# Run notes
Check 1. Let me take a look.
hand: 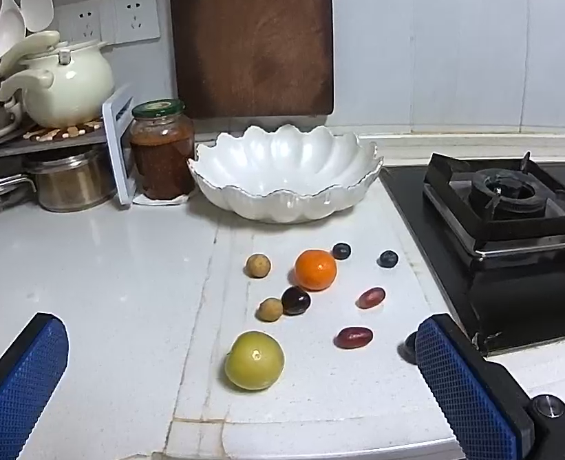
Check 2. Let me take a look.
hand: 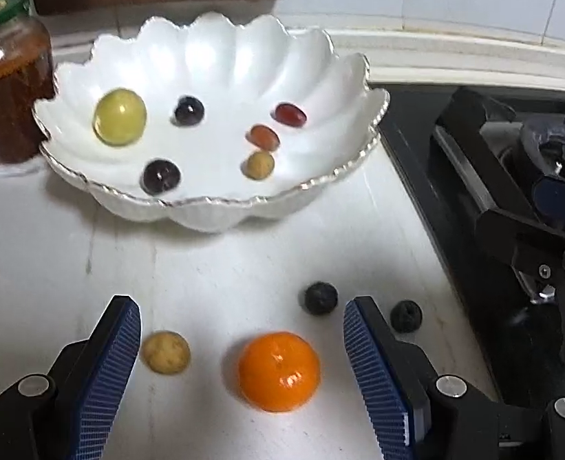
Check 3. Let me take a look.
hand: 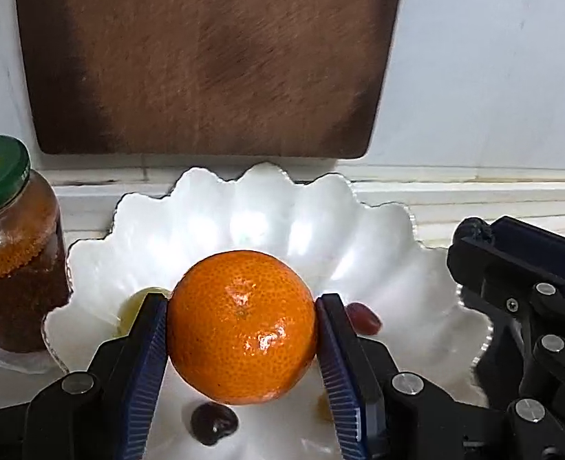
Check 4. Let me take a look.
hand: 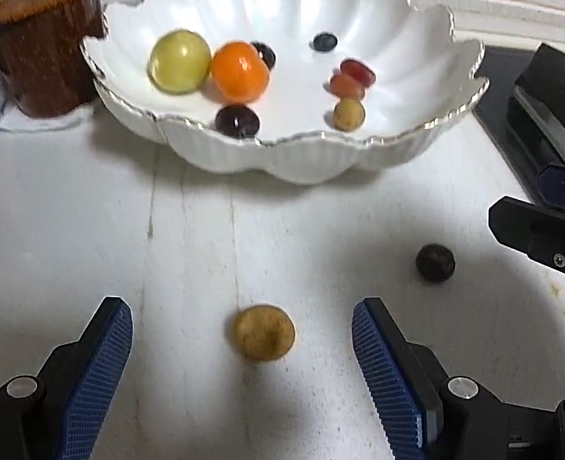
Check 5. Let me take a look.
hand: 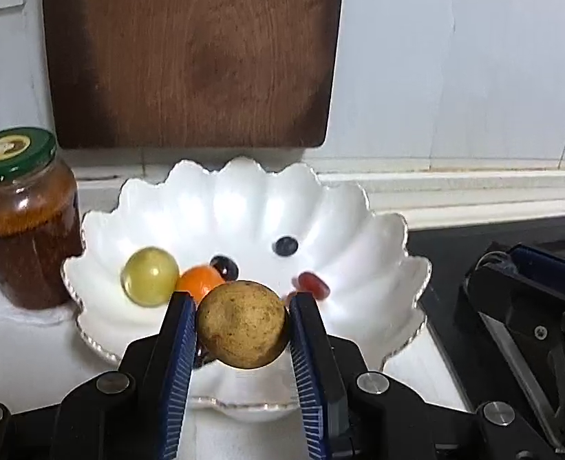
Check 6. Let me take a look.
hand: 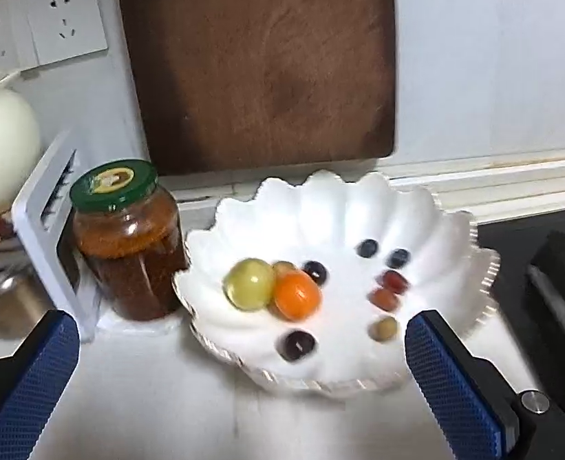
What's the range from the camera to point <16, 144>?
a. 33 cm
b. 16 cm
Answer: a
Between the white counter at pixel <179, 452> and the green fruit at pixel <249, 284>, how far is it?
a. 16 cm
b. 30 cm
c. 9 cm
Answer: a
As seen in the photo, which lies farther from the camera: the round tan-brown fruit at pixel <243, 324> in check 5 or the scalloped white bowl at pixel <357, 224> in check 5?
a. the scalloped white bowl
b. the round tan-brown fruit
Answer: a
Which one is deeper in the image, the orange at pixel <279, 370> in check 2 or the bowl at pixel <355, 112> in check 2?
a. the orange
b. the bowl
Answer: b
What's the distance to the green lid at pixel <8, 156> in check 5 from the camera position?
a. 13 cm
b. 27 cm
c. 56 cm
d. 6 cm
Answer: b
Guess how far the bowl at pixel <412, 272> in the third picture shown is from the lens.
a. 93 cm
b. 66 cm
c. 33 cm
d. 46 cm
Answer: c
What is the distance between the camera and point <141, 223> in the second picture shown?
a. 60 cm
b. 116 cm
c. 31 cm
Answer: c
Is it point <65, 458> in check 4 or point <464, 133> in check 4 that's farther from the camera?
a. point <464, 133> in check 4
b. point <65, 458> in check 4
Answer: a
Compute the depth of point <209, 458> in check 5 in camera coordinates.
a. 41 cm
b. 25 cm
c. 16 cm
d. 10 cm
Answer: b
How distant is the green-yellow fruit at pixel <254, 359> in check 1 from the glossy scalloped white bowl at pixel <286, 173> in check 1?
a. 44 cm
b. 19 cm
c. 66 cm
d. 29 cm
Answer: a
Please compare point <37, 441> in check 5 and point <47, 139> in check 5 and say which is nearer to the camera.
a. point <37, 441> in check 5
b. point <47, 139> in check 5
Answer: a
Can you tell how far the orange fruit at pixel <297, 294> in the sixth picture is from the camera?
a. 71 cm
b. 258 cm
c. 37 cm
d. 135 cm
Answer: c
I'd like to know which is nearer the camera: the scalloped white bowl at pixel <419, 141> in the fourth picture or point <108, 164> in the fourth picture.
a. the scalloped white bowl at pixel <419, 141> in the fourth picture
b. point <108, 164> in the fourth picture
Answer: a
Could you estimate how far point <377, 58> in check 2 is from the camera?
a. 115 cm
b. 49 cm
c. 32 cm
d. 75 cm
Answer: b
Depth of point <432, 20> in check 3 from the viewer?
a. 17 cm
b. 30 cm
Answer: b
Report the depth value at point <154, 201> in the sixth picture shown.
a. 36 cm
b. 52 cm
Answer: a
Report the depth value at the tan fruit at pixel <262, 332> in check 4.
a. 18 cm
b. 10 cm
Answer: a
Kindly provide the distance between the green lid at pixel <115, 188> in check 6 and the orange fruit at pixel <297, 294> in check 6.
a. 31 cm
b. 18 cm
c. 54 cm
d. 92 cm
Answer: b
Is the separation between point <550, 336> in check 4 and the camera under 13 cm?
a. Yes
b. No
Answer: b
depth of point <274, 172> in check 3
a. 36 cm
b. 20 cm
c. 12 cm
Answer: a
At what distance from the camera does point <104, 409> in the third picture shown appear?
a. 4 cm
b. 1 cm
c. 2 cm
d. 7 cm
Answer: d
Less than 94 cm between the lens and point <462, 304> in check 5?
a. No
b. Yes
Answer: b
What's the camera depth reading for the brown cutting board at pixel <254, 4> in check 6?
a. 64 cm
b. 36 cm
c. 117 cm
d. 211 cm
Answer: b
